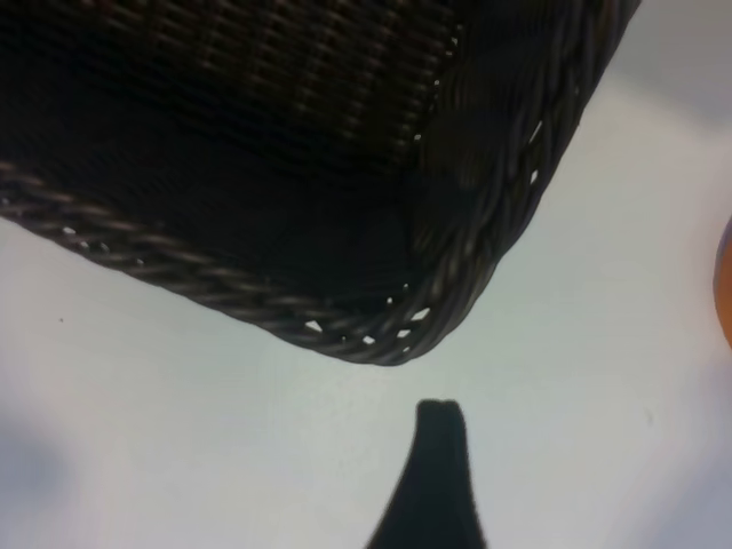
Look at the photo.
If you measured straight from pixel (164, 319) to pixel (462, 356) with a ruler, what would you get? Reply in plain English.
The segment joining pixel (164, 319) and pixel (462, 356) has a length of 156 mm.
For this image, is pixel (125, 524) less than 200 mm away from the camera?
no
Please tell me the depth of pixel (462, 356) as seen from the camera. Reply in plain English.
Pixel (462, 356) appears at a camera distance of 291 mm.
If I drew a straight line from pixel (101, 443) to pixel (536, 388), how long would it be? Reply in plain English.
Measured point to point, pixel (101, 443) and pixel (536, 388) are 231 mm apart.
